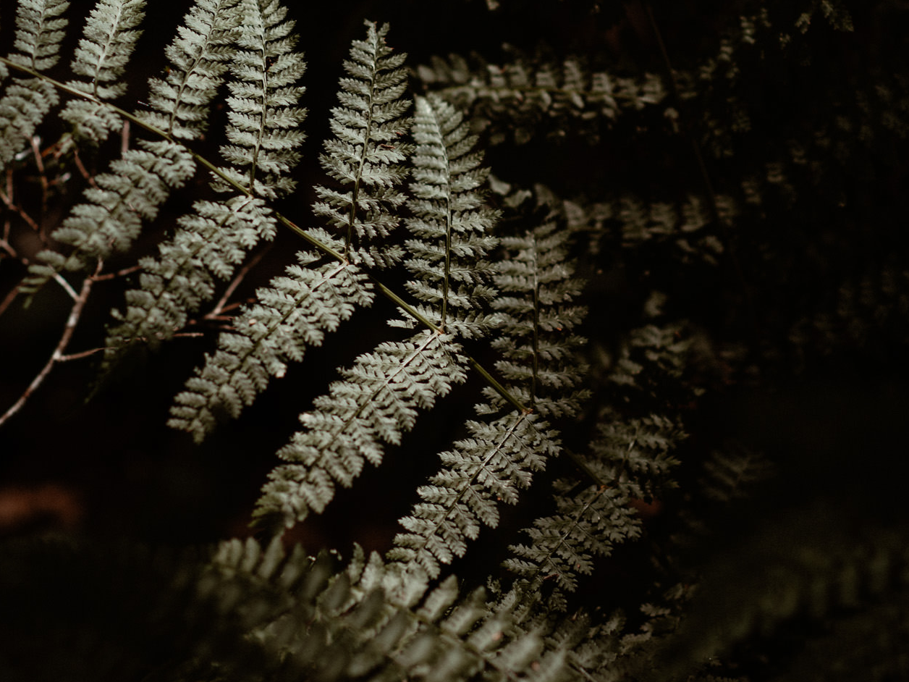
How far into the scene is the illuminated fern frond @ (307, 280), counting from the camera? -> 44.5 centimetres
